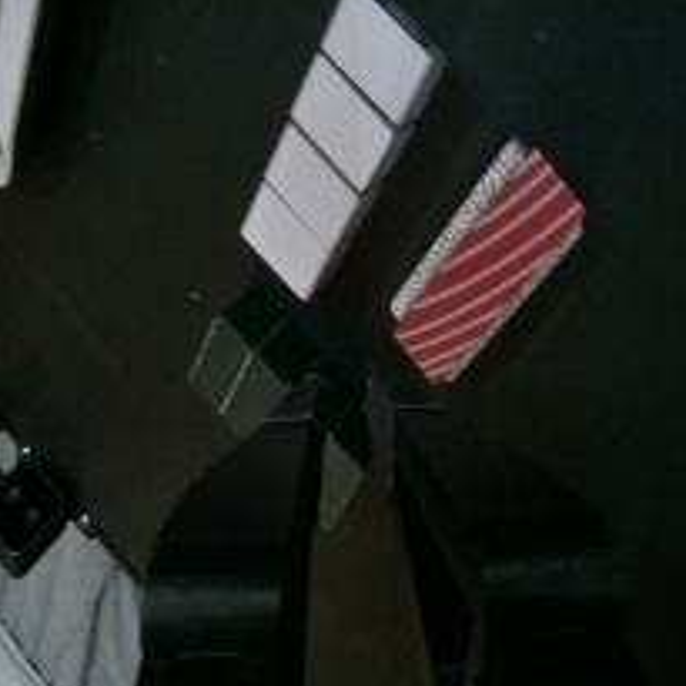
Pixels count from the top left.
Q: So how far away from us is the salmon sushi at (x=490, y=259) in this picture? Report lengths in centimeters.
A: 20.9 centimeters
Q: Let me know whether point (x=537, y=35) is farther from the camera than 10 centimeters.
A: Yes
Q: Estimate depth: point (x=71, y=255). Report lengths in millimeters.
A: 327 millimeters
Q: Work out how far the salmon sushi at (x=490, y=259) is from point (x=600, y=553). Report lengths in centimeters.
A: 14.5 centimeters
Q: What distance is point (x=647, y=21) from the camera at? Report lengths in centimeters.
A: 19.6 centimeters
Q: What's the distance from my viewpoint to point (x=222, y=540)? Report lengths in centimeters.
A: 7.6 centimeters
